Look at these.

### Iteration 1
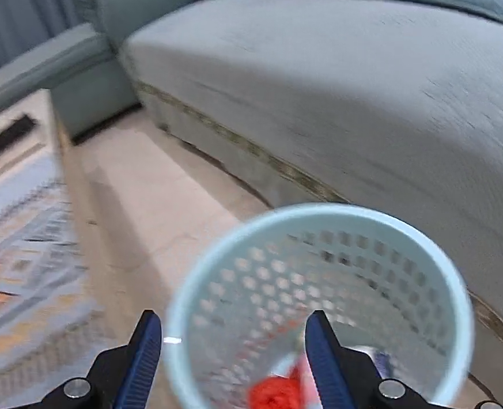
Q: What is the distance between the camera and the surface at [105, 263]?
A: 33.7 centimetres

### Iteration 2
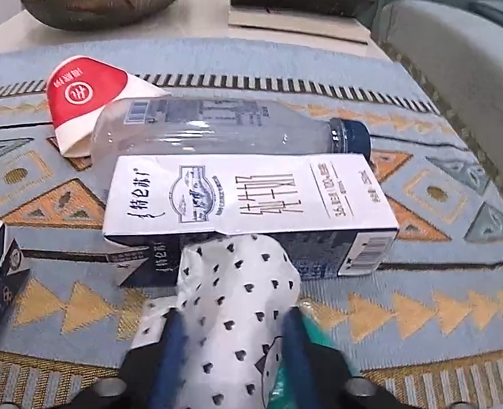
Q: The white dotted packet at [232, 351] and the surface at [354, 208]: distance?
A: 8.8 centimetres
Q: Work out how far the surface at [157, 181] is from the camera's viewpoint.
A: 16.3 centimetres
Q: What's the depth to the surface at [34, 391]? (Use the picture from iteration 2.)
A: 11.5 centimetres
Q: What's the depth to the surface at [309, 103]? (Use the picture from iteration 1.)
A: 50.5 centimetres
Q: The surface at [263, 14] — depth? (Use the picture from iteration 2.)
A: 46.5 centimetres
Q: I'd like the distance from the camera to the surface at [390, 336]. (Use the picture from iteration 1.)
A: 40.3 centimetres
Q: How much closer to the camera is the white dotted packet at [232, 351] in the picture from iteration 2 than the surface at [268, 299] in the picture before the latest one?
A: 32.5 centimetres
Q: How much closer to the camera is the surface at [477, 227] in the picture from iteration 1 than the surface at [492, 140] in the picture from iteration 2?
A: 29.0 centimetres
